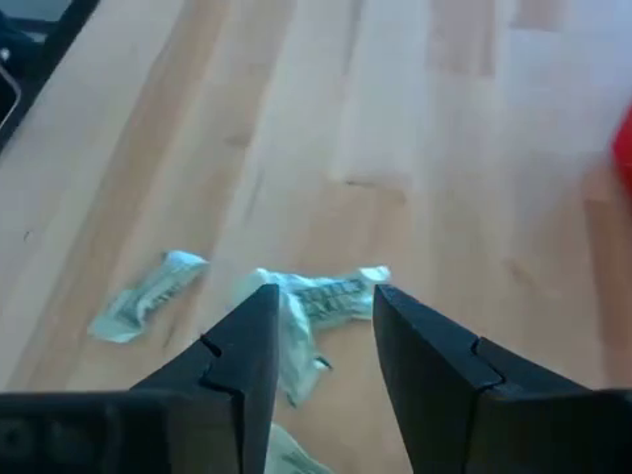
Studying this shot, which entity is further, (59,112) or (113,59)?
(113,59)

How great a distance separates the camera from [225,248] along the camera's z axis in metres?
0.206

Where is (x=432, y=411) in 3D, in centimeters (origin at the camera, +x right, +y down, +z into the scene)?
(2.0, 3.0, 7.6)

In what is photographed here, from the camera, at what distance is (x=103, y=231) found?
0.688 ft

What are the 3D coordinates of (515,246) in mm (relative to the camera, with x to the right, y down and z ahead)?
(94, 5, 207)

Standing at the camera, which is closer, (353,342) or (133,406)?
(133,406)

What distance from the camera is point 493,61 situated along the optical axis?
26.5 cm

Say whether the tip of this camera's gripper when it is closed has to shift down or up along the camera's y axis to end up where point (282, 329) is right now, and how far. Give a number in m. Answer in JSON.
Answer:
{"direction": "down", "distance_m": 0.020}

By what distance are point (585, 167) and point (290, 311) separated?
173 millimetres

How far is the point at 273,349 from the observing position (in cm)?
8.8

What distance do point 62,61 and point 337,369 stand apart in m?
0.256

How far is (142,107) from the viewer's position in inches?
9.75

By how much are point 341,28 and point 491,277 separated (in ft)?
0.607

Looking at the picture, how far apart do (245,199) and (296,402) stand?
0.332 feet

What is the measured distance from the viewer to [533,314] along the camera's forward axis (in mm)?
192

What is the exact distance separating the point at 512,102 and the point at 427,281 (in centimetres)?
12.6

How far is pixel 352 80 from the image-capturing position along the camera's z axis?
257mm

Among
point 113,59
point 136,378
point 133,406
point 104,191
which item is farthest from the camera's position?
point 113,59

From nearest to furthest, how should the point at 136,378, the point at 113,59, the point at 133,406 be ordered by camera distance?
the point at 133,406
the point at 136,378
the point at 113,59

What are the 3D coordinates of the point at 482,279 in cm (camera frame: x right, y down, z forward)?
(7.6, 1.9, 20.0)

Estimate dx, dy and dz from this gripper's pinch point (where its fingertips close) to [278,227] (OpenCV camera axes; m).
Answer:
(-0.024, -0.023, 0.102)

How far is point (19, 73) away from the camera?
0.250 metres

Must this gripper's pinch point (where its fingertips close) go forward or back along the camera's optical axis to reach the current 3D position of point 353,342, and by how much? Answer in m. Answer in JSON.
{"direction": "forward", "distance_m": 0.076}

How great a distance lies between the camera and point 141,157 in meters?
0.231

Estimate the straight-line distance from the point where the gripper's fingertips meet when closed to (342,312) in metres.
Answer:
0.076

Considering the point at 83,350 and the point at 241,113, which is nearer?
the point at 83,350

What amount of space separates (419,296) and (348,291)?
0.034 meters
